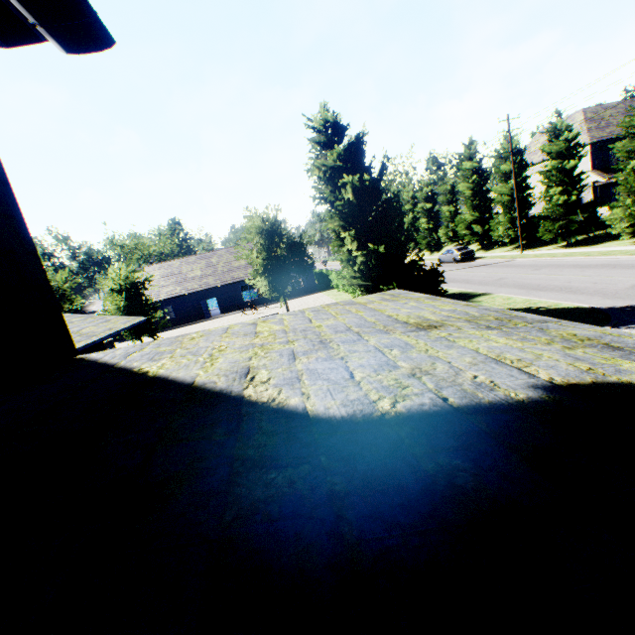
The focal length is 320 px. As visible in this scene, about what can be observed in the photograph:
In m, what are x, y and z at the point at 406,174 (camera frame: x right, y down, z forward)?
(19.63, -31.69, 70.19)

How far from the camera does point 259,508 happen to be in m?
1.03

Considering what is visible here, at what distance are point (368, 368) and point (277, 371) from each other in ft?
2.20

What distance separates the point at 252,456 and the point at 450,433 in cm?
88

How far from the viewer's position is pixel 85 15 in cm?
282

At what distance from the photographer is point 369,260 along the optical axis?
1398 centimetres

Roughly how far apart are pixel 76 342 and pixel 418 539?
1039cm

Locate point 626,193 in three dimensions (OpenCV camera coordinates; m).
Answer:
(20.94, -8.37, 21.52)

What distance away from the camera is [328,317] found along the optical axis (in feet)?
15.2

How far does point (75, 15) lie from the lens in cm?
278

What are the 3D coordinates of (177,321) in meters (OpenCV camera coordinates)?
(-16.58, 0.53, 37.50)

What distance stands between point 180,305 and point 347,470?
39.6 m

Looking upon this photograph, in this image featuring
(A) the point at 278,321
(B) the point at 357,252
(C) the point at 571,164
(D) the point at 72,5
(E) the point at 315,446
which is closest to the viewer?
(E) the point at 315,446

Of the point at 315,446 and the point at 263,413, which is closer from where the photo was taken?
the point at 315,446

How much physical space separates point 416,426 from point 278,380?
99 centimetres

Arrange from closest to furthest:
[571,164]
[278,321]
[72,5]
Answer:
[72,5]
[278,321]
[571,164]

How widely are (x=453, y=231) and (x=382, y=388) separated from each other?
45807mm

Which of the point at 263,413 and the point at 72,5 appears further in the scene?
the point at 72,5

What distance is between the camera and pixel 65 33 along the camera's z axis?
2.93 meters

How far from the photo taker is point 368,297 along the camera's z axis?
7.04 metres

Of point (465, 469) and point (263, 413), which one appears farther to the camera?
point (263, 413)

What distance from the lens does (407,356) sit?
2588 mm

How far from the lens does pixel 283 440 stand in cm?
142
